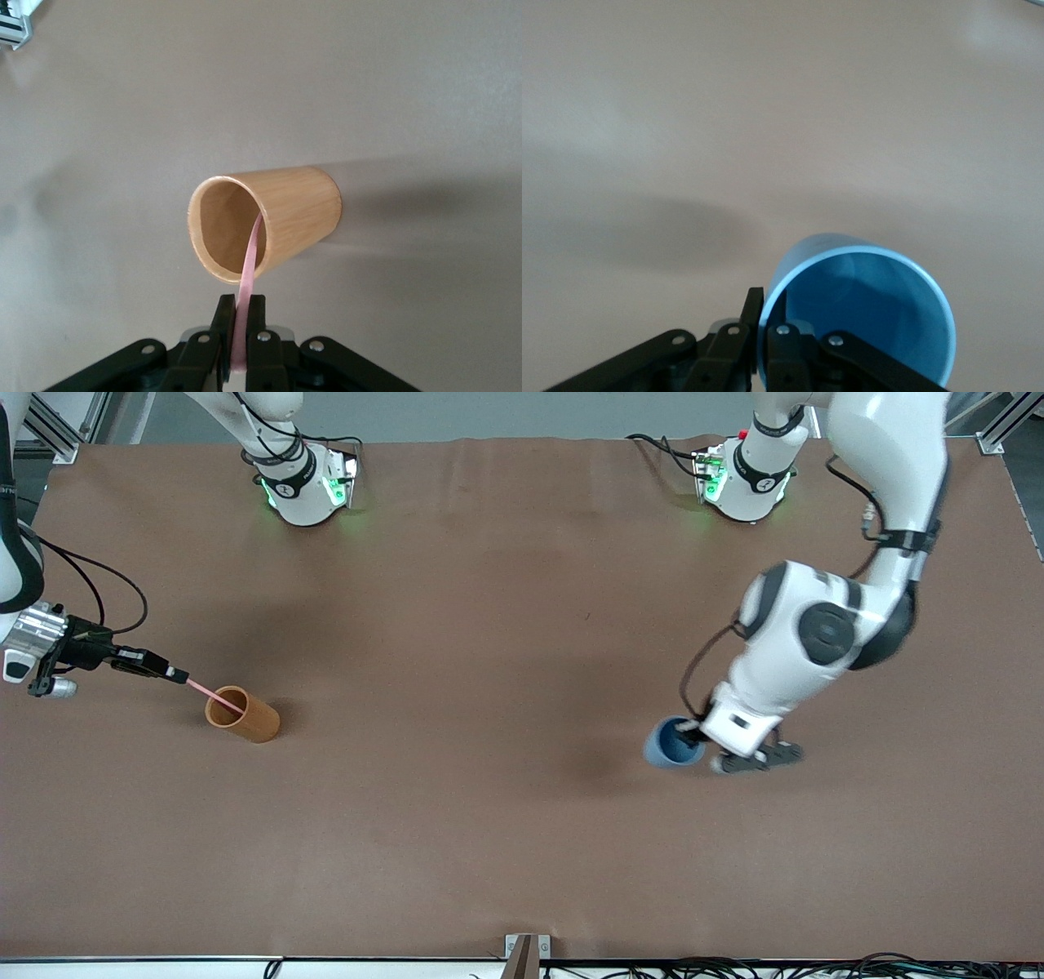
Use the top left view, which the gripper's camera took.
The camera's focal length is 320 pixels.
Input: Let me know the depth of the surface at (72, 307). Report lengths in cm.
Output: Close to 67.2 centimeters.
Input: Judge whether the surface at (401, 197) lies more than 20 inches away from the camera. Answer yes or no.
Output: No
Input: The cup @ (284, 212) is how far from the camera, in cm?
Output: About 22.0 centimeters.
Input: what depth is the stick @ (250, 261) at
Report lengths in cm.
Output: The camera is 19.2 centimeters from the stick @ (250, 261).
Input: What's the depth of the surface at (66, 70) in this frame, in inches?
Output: 21.7 inches from the camera.
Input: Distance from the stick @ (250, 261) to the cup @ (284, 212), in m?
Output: It's about 0.046 meters.
